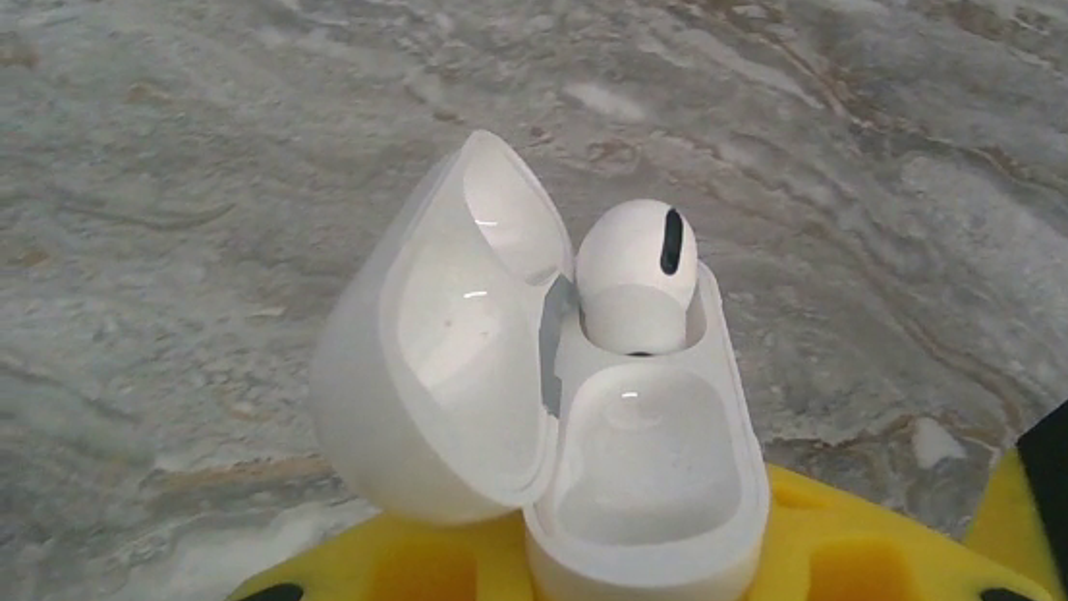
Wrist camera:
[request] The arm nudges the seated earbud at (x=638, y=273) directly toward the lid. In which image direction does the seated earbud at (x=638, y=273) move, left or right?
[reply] left
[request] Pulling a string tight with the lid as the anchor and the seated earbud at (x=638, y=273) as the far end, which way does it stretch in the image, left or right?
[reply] right
